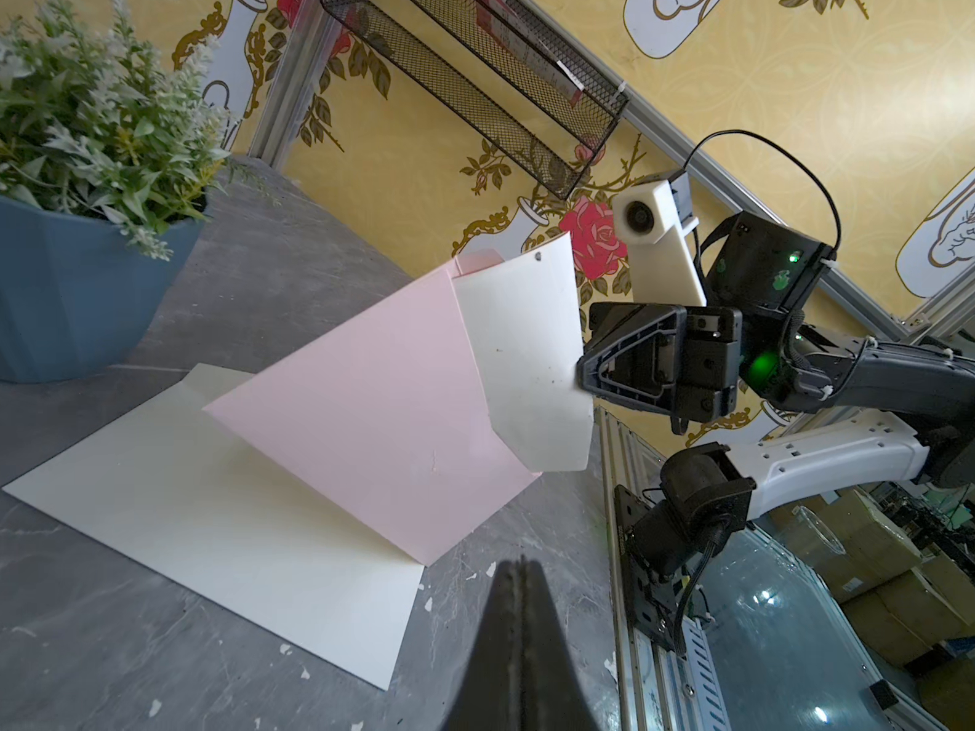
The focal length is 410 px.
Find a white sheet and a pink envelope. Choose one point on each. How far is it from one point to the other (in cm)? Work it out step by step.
White sheet: at (161, 486), depth ≈ 24.6 cm
Pink envelope: at (367, 411), depth ≈ 22.4 cm
Offset in the image plane ≈ 13.9 cm
Depth offset = 24.6 - 22.4 = 2.2 cm
Distance = sqrt(offset in the image plane^2 + depth offset^2) = sqrt(13.9^2 + 2.2^2) = 14.1 cm
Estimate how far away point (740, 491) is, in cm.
40.7
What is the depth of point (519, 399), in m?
0.245
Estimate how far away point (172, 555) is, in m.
0.225
